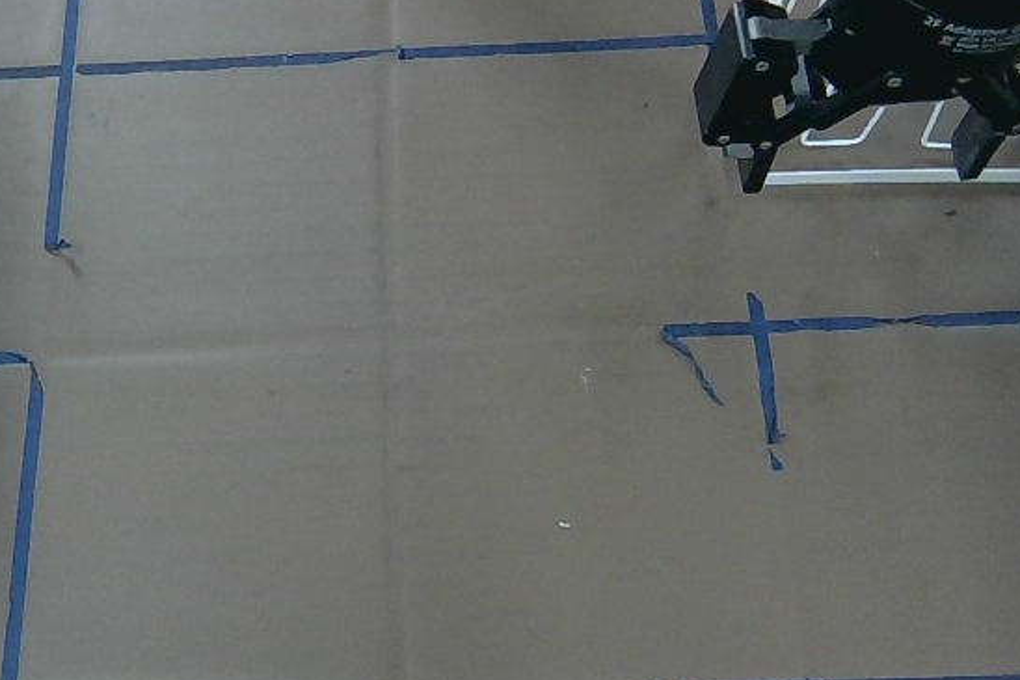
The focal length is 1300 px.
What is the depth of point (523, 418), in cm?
85.8
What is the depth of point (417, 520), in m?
0.831
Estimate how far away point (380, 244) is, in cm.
91.4
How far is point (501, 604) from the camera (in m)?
0.807
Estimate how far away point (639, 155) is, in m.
0.938
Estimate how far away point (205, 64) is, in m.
0.988
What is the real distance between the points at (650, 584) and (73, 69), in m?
0.569
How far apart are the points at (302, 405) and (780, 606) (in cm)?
32.8
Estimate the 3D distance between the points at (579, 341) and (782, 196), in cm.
18.5
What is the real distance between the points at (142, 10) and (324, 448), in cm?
39.7
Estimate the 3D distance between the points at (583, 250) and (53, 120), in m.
0.407
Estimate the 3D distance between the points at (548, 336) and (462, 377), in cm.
6.5
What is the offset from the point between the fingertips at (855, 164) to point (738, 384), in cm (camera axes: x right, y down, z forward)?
3.3, 10.1, 29.4
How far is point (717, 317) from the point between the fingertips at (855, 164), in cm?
31.6
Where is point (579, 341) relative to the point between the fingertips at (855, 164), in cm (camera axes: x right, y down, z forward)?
-6.9, 7.2, 30.8
